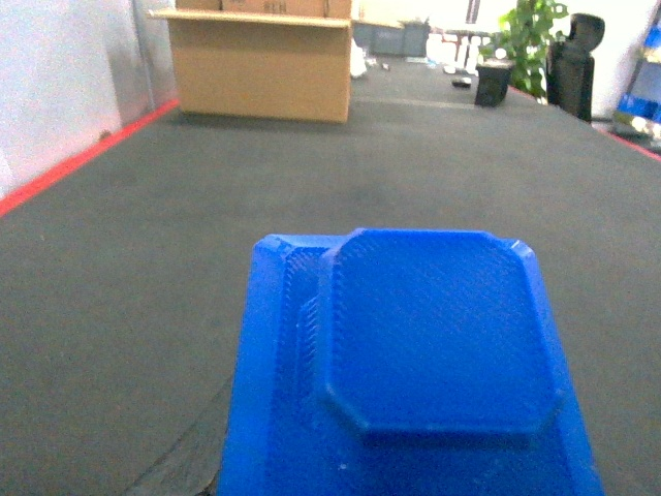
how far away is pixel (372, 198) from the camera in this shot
74.4 centimeters.
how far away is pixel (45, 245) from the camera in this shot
55.8 centimeters.
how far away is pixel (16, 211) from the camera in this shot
64.0 centimeters.
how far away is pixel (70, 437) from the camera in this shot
32.0 centimeters.
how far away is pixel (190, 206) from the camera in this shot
68.6 centimeters.
